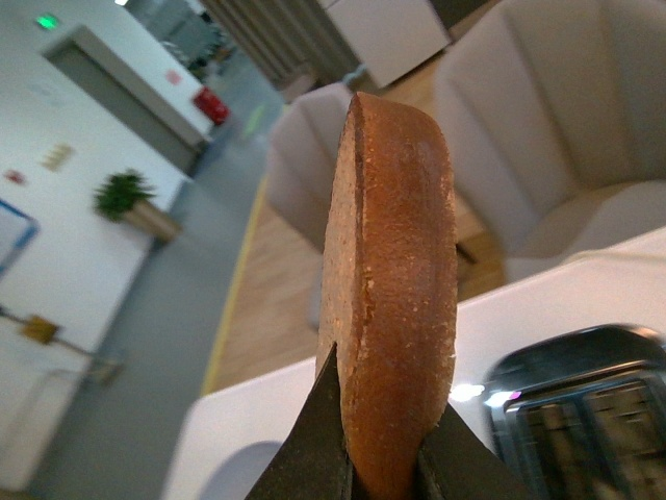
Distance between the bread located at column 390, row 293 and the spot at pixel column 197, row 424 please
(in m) 0.970
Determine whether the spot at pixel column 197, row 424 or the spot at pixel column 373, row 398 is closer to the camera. spot at pixel column 373, row 398
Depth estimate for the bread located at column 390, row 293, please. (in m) 0.065
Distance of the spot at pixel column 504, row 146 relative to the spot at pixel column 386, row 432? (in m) 0.973
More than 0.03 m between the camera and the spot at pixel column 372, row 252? Yes.
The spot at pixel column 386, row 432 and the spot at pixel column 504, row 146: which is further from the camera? spot at pixel column 504, row 146
